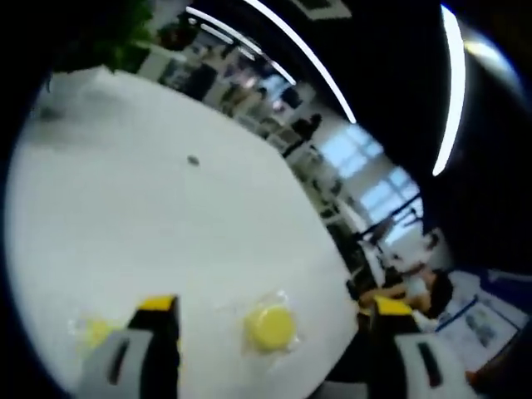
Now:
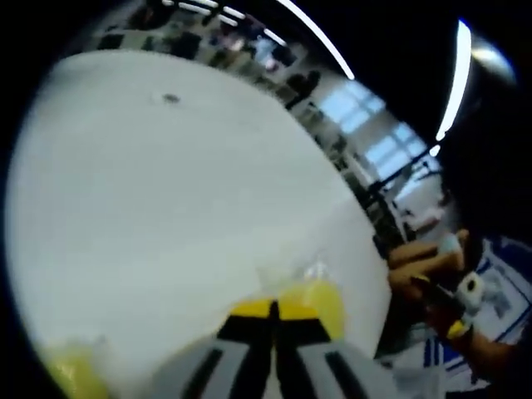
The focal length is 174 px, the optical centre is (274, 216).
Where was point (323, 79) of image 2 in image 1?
[325, 122]
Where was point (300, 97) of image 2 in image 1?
[302, 140]
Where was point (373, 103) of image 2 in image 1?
[372, 147]
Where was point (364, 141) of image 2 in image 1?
[360, 186]
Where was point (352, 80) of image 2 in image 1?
[353, 123]
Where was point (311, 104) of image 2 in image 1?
[312, 147]
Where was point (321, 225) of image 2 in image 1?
[295, 272]
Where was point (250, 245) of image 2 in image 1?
[243, 282]
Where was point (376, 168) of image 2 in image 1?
[369, 212]
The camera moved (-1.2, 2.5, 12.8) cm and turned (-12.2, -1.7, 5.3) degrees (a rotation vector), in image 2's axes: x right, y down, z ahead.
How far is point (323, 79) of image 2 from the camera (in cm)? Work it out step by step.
Match in image 1: (325, 122)
Lens distortion: too large to triangulate
Estimated depth ≈ 380.9 cm
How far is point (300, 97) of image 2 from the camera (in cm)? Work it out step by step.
Match in image 1: (302, 140)
Lens distortion: too large to triangulate
Estimated depth ≈ 256.3 cm
